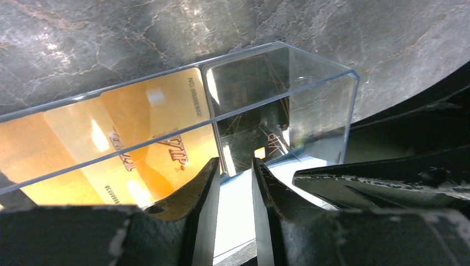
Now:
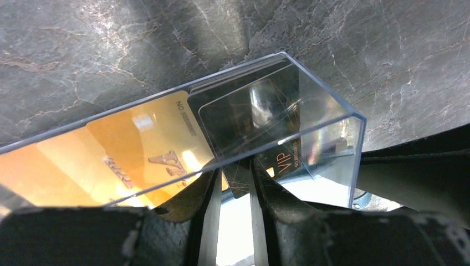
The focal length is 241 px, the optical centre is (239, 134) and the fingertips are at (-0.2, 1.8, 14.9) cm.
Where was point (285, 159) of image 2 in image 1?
[275, 141]
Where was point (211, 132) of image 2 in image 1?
[216, 109]
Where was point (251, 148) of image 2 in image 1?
[248, 126]
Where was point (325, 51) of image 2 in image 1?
[311, 46]
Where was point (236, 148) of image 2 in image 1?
[237, 126]
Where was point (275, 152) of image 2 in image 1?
[266, 131]
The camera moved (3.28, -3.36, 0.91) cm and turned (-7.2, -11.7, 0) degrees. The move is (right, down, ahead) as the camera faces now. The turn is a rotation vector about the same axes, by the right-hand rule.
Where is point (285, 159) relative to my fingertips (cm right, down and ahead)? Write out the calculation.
Same point in image 1: (275, 141)
Lens distortion: small
Corrected for the turn = (275, 141) rotated by (7.2, 11.7, 0) degrees = (328, 110)
Parallax in y = 110 - 159 = -49 px
Pixels from centre = 110 - 134 = -24 px
Depth = (focal length * move down - pixels from centre * move ahead) / parallax = (241 * (-3.36) - (-24) * 0.91) / (-49) = (-809.76 - (-21.84)) / (-49) = -787.92 / (-49) = 16.1 cm
Right of the camera = (x - centre x) * depth / focal length = (285 - 239) * 16.1 / 241 = 3.1 cm
Down from the camera = (y - centre y) * depth / focal length = (159 - 134) * 16.1 / 241 = 1.7 cm
Offset = (right, down, depth) - fingertips = (3.1, 1.7, 16.1) - (-0.2, 1.8, 14.9) = (3.3, -0.1, 1.2) cm
Between the fingers? maybe
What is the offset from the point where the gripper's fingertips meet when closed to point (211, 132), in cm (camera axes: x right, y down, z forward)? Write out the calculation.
Same point in image 1: (216, 109)
Lens distortion: small
Corrected for the turn = (216, 109) rotated by (7.2, 11.7, 0) degrees = (265, 78)
Parallax in x = 265 - 211 = 54 px
Pixels from centre = 265 - 239 = 26 px
Depth = (focal length * move right - pixels from centre * move ahead) / parallax = (241 * 3.28 - 26 * 0.91) / 54 = (790.48 - 23.66) / 54 = 766.82 / 54 = 14.2 cm
Right of the camera = (x - centre x) * depth / focal length = (211 - 239) * 14.2 / 241 = -1.6 cm
Down from the camera = (y - centre y) * depth / focal length = (132 - 134) * 14.2 / 241 = -0.1 cm
Offset = (right, down, depth) - fingertips = (-1.6, -0.1, 14.2) - (-0.2, 1.8, 14.9) = (-1.4, -1.9, -0.7) cm
Between the fingers? maybe
